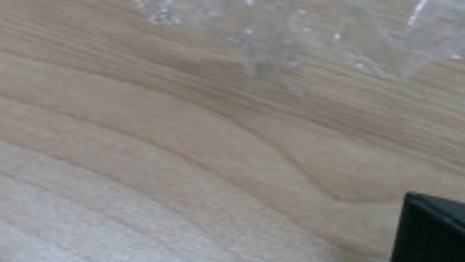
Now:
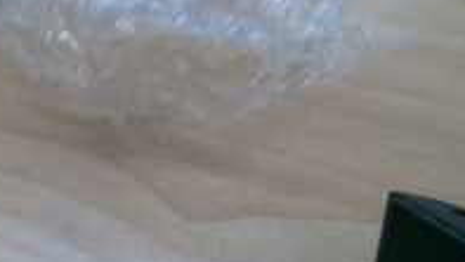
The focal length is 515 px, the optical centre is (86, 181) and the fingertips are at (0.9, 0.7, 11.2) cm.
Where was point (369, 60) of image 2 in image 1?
out of view
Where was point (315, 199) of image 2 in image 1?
out of view
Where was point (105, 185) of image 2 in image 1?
[224, 148]
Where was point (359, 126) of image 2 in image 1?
out of view
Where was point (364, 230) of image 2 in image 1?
out of view
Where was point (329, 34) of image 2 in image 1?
out of view
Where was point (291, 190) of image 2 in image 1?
[462, 169]
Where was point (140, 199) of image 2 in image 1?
[270, 169]
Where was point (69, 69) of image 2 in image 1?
out of view
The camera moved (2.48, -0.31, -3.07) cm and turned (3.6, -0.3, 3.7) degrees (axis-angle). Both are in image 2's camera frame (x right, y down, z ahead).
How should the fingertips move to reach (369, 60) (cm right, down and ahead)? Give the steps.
Match in image 1: out of view, so can't triangulate
Depth ≈ 15.8 cm
Right of the camera = (x − centre x) × depth / focal length = (369 − 86) × 15.8 / 515 = 8.7 cm
Down from the camera = (y − centre y) × depth / focal length = (60 − 181) × 15.8 / 515 = -3.7 cm
Offset = (right, down, depth) − fingertips = (8.7, -3.7, 15.8) − (0.9, 0.7, 11.2) = (7.8, -4.4, 4.6) cm
Would the fingertips close on that exact spot? no
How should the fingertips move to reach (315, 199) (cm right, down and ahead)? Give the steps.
Match in image 1: out of view, so can't triangulate
Depth ≈ 13.6 cm
Right of the camera = (x − centre x) × depth / focal length = (315 − 86) × 13.6 / 515 = 6.0 cm
Down from the camera = (y − centre y) × depth / focal length = (199 − 181) × 13.6 / 515 = 0.5 cm
Offset = (right, down, depth) − fingertips = (6.0, 0.5, 13.6) − (0.9, 0.7, 11.2) = (5.1, -0.2, 2.4) cm
Would the fingertips close on that exact spot? no
